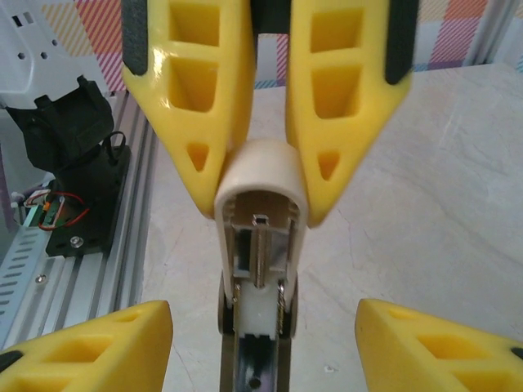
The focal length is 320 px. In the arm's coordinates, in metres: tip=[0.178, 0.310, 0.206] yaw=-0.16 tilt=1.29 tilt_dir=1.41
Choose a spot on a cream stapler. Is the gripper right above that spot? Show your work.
Cream stapler: at (260, 184)
Going straight down, the gripper lands at: (263, 342)
Error right in the image ~ 0.000 m
Error up in the image ~ 0.007 m
Image right, in the arm's axes = (cos(yaw), sin(yaw)) = (cos(-0.16), sin(-0.16)) = (0.987, -0.159)
Image up, in the arm's axes = (-sin(yaw), cos(yaw)) = (0.159, 0.987)
Move = error right * image right + error up * image up = 0.000 * (0.987, -0.159) + 0.007 * (0.159, 0.987) = (0.001, 0.007) m
Goal = tip + move = (0.178, 0.310) + (0.001, 0.007) = (0.179, 0.317) m
Length of the move = sqrt(0.001**2 + 0.007**2) = 0.007 m
Lined up (within 0.02 m)? 0.007 < 0.02, so yes
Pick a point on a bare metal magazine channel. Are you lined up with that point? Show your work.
Bare metal magazine channel: at (257, 363)
Going straight down, the gripper lands at: (263, 342)
Error right in the image ~ -0.002 m
Error up in the image ~ -0.004 m
Image right, in the arm's axes = (cos(yaw), sin(yaw)) = (cos(-0.16), sin(-0.16)) = (0.987, -0.159)
Image up, in the arm's axes = (-sin(yaw), cos(yaw)) = (0.159, 0.987)
Move = error right * image right + error up * image up = -0.002 * (0.987, -0.159) + (-0.004) * (0.159, 0.987) = (-0.003, -0.004) m
Goal = tip + move = (0.178, 0.310) + (-0.003, -0.004) = (0.175, 0.306) m
Length of the move = sqrt((-0.003)**2 + (-0.004)**2) = 0.005 m
Lined up (within 0.02 m)? 0.005 < 0.02, so yes
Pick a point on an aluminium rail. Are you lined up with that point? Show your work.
Aluminium rail: at (78, 269)
Going straight down, the gripper lands at: (263, 342)
Error right in the image ~ -0.200 m
Error up in the image ~ 0.156 m
Image right, in the arm's axes = (cos(yaw), sin(yaw)) = (cos(-0.16), sin(-0.16)) = (0.987, -0.159)
Image up, in the arm's axes = (-sin(yaw), cos(yaw)) = (0.159, 0.987)
Move = error right * image right + error up * image up = -0.200 * (0.987, -0.159) + 0.156 * (0.159, 0.987) = (-0.173, 0.186) m
Goal = tip + move = (0.178, 0.310) + (-0.173, 0.186) = (0.005, 0.496) m
Length of the move = sqrt((-0.173)**2 + 0.186**2) = 0.254 m
Lined up (within 0.02 m)? 0.254 >= 0.02, so no
